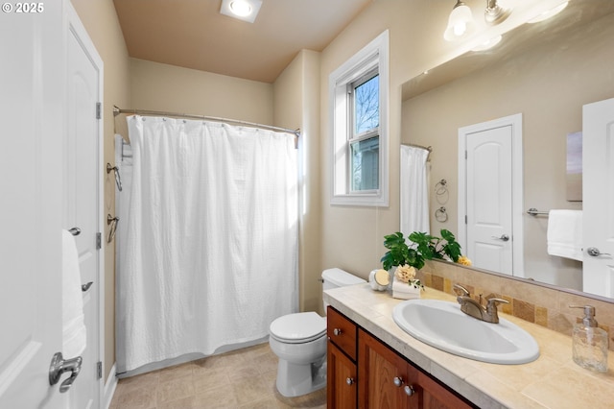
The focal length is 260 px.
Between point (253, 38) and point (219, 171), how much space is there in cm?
115

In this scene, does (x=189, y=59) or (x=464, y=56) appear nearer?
(x=464, y=56)

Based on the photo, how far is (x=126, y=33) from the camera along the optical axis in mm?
2133

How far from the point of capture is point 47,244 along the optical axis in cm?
59

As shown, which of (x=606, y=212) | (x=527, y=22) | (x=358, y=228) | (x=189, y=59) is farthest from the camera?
(x=189, y=59)

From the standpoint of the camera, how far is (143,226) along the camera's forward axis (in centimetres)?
197

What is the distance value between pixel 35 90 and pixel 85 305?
3.95 ft

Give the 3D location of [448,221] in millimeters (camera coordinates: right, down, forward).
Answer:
(728, 86, 1354)

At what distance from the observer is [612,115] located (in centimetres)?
83

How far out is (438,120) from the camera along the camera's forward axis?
1394 mm

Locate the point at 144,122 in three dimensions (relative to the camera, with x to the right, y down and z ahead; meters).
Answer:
(-1.21, -0.61, 1.96)

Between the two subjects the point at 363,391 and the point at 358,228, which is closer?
the point at 363,391

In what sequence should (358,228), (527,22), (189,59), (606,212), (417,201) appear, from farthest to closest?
(189,59), (358,228), (417,201), (527,22), (606,212)

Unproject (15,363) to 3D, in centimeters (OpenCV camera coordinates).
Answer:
(-52, 28, 47)

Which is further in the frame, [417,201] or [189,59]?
[189,59]

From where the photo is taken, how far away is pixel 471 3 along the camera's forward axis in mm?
1210

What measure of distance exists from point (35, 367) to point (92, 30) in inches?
65.3

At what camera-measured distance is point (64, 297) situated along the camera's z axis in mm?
789

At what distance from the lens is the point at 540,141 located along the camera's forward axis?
1.01 meters

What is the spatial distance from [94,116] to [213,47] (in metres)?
1.31

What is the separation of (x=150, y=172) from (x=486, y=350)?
7.37 feet

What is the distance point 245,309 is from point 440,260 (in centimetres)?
167

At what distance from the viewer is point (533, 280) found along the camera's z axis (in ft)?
3.36
